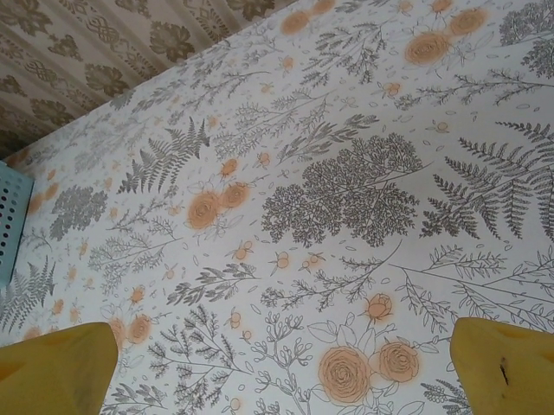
**How far back from the lens is the spot at pixel <401, 125>? (Unit: mm)**
307 mm

**How far does the spot at pixel <222, 243> lie from the point of view of this shot? (Unit: mm)**
347 mm

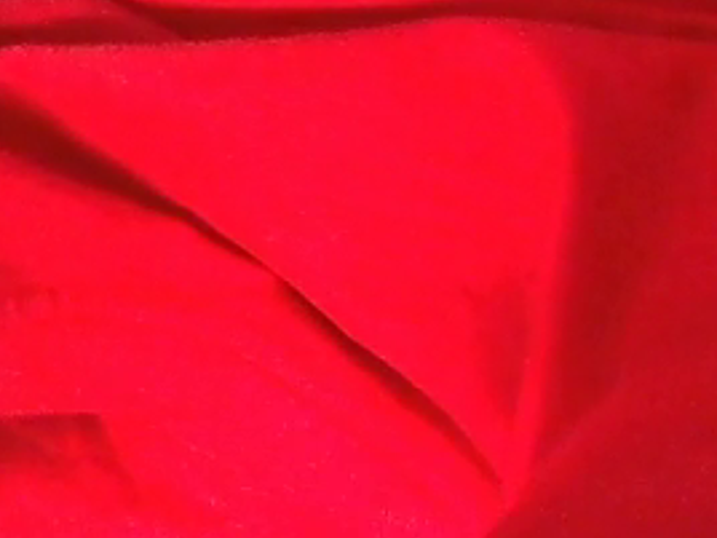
**How far back from the lens is the spot at pixel <239, 410>? (Unit: mm)**
204 mm

**How far does the spot at pixel <250, 151> lie from the point of view of this shot? (Unit: mm)**
199 mm

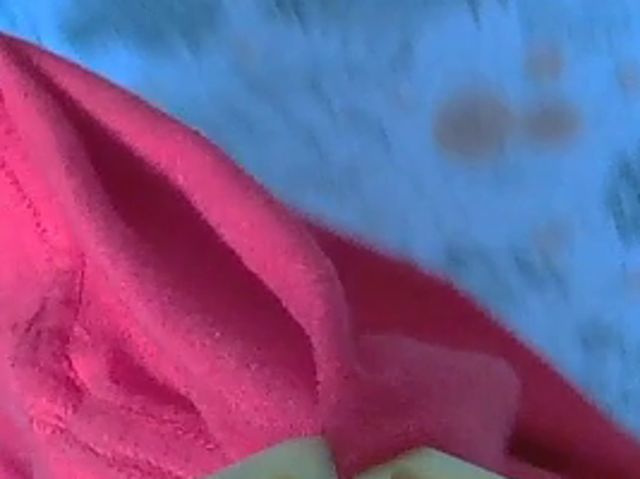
**How far back from the lens is the spot at pixel <403, 176>? (Unit: mm)**
508 mm

**How far does the spot at pixel <291, 87> lie from the point of view of this shot? (Unit: mm)**
549 mm

